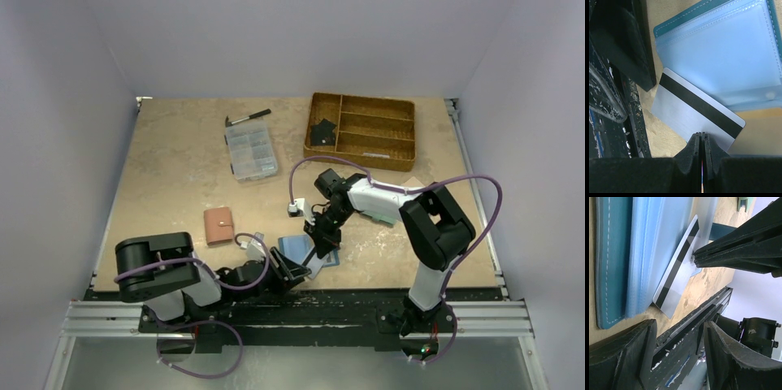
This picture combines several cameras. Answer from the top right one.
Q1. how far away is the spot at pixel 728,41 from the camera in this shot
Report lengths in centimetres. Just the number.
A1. 12.3

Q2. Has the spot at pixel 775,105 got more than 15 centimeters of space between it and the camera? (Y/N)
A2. N

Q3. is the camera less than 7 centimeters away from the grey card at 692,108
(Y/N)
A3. N

